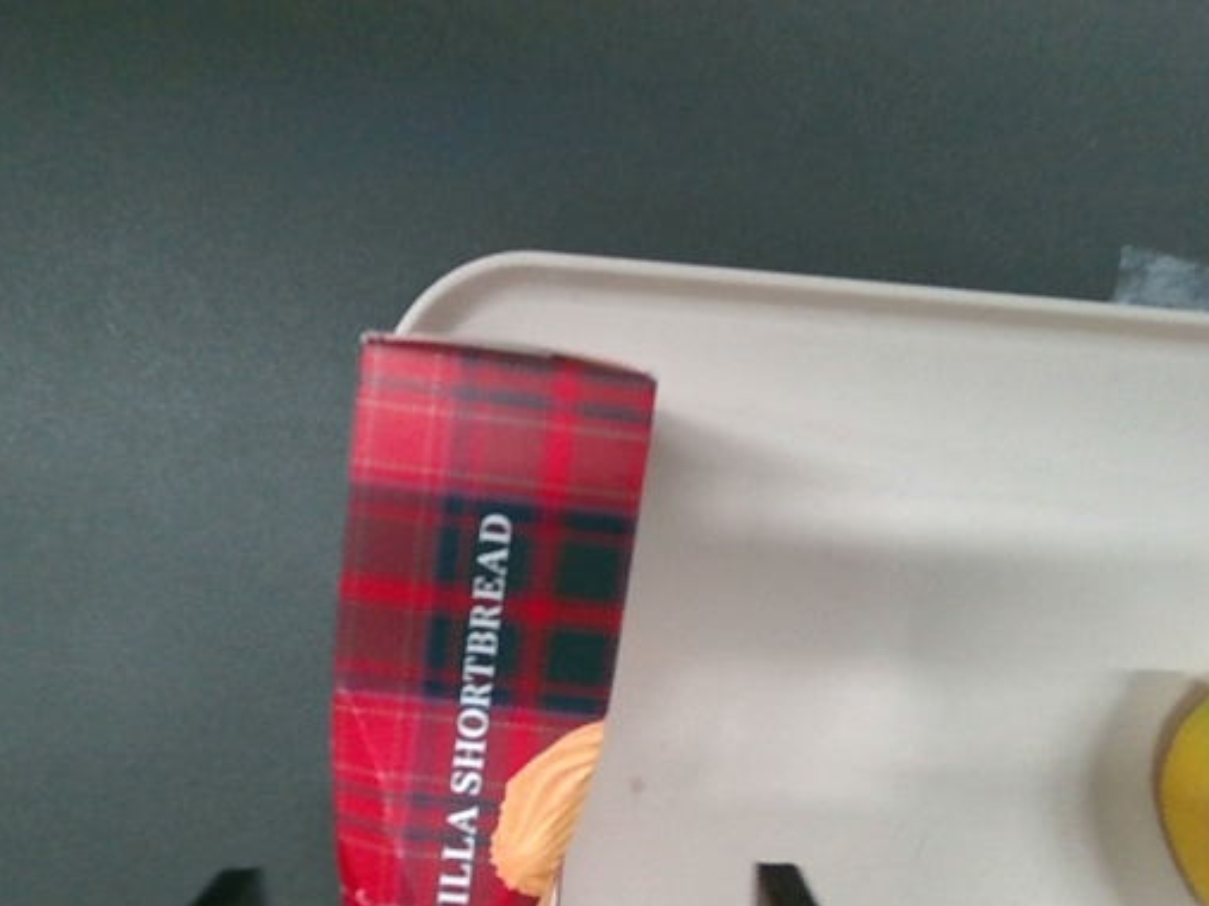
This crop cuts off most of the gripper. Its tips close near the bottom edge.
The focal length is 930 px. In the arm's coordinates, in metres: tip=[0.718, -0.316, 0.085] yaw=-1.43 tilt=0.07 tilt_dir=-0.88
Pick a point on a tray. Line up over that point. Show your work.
Tray: pixel (959, 535)
Spot straight below the gripper: (503, 880)
Offset right in the image ≈ 0.120 m
Offset up in the image ≈ 0.054 m
Image right, in the arm's axes = (cos(yaw), sin(yaw)) = (cos(-1.43), sin(-1.43)) = (0.140, -0.990)
Image up, in the arm's axes = (-sin(yaw), cos(yaw)) = (0.990, 0.140)
Move = offset right × image right + offset up × image up = 0.120 × (0.140, -0.990) + 0.054 × (0.990, 0.140) = (0.070, -0.111) m
Goal = tip + move = (0.718, -0.316) + (0.070, -0.111) = (0.788, -0.427) m
Length of the move = √(0.070² + (-0.111)²) = 0.131 m
Already lined up (within 0.02 m)? 0.131 ≥ 0.02, so no
